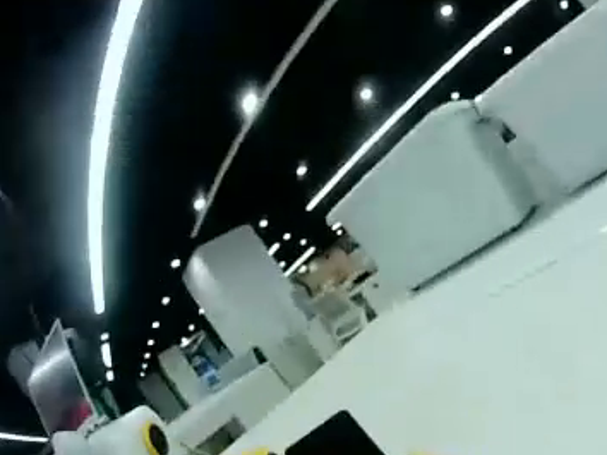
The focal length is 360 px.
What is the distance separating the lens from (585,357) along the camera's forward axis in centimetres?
15.0

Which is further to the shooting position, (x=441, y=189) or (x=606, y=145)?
(x=441, y=189)

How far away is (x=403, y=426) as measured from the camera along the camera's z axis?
0.788 feet

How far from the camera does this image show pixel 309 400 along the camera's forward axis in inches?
20.82

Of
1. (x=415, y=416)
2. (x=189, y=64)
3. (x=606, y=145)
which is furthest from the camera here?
(x=189, y=64)

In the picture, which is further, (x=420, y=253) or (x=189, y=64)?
(x=189, y=64)

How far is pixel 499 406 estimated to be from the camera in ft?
0.574

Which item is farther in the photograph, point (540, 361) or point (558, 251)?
point (558, 251)

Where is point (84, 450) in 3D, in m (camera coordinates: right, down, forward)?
(-0.138, 0.126, 0.159)

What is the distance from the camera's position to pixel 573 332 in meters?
0.183

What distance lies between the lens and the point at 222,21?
2.382 m

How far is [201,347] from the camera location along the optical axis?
4.664m

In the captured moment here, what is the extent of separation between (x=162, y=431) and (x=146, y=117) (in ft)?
9.830

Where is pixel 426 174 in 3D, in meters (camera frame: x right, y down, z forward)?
(0.244, -0.112, 0.700)

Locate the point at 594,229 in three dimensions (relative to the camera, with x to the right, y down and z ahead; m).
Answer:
(0.321, -0.011, 0.311)

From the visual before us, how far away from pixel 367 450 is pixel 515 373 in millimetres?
113

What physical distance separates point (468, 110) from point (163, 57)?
242.2 cm

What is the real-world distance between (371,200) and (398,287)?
24.1 cm

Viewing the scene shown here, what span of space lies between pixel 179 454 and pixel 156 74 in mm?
2802

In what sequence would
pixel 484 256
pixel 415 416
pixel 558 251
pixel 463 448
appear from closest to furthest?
pixel 463 448 → pixel 415 416 → pixel 558 251 → pixel 484 256

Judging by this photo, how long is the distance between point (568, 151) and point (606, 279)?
418 mm

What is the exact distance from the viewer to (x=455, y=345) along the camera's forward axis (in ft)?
1.077

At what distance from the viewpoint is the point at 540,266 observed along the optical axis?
13.65 inches
